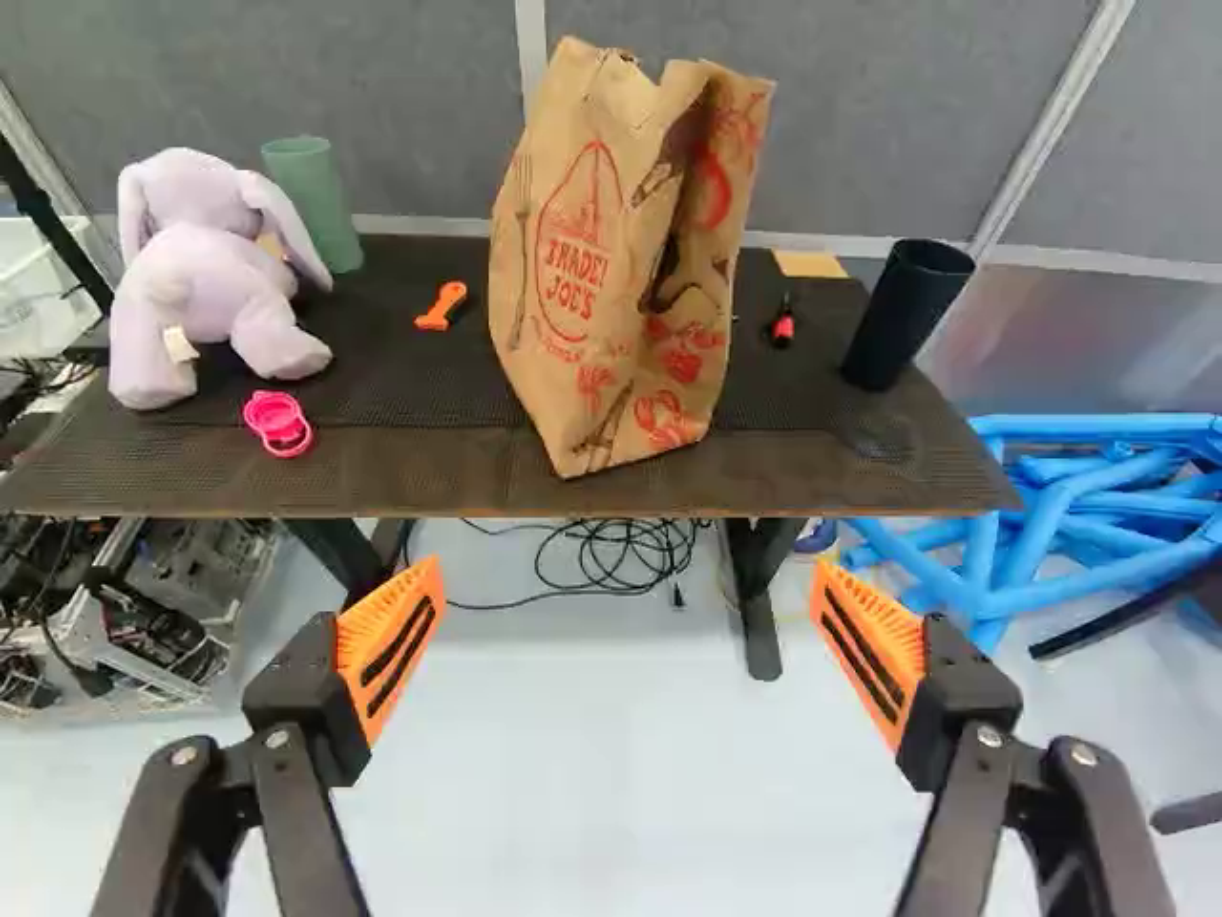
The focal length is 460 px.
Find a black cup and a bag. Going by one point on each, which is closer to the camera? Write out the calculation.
Black cup: at (927, 272), depth ≈ 47.9 cm
Bag: at (659, 161), depth ≈ 28.7 cm
Comparison: 28.7 < 47.9
Answer: bag
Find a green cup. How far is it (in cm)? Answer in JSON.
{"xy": [298, 163], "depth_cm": 59.8}
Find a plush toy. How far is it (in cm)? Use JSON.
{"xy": [201, 285], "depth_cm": 46.9}
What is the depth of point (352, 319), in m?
0.653
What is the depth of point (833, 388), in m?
0.613
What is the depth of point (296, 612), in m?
1.020
